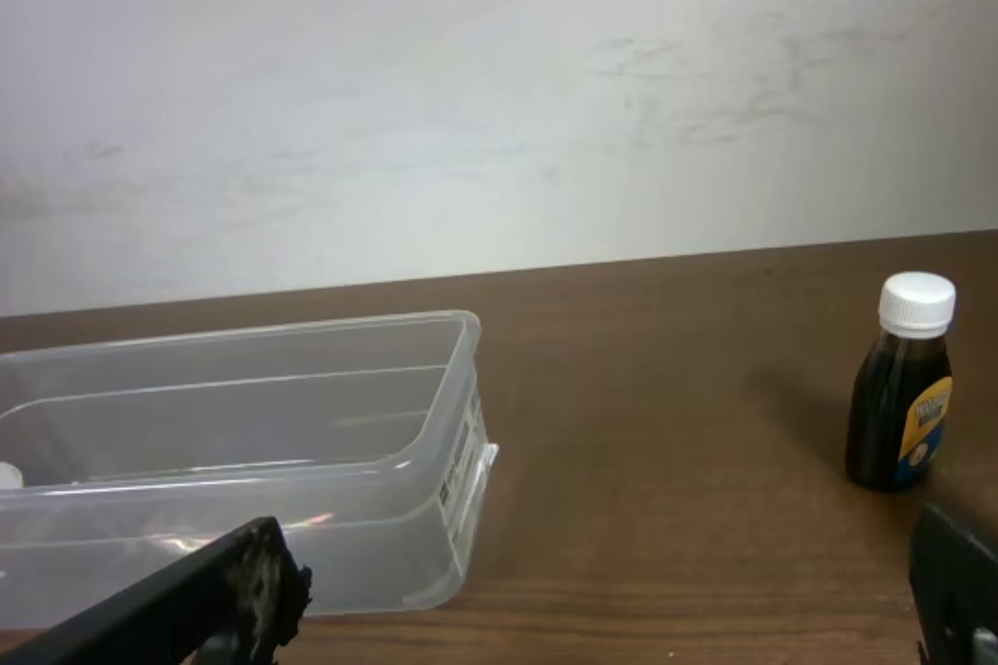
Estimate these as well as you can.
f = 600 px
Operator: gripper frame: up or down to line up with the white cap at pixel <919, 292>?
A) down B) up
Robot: A
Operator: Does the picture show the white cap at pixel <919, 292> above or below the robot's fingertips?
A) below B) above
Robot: B
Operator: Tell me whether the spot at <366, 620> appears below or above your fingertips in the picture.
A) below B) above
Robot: A
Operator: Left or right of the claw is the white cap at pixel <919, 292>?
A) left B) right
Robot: B
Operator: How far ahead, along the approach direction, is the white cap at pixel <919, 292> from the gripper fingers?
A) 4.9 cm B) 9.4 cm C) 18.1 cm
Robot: C
